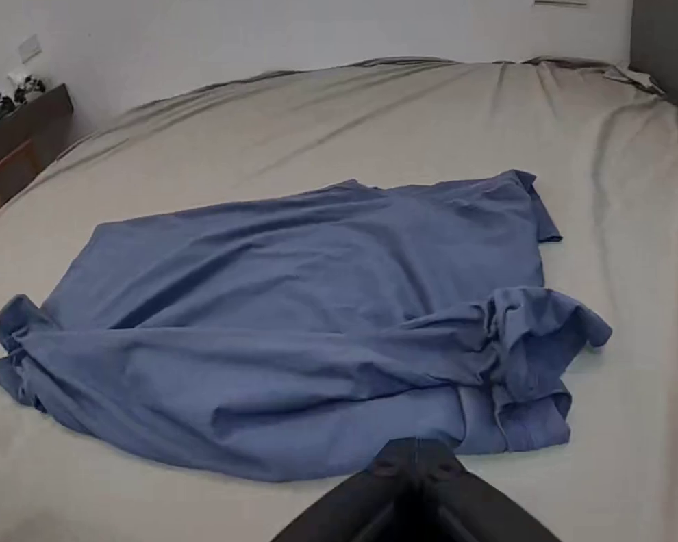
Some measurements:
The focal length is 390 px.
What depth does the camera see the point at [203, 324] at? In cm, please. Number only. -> 37
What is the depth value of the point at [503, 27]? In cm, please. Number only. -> 101
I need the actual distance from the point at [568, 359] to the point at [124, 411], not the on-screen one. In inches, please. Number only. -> 15
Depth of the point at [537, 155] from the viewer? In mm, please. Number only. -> 519
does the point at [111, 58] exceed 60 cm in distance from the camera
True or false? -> true
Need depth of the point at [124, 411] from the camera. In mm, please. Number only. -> 300
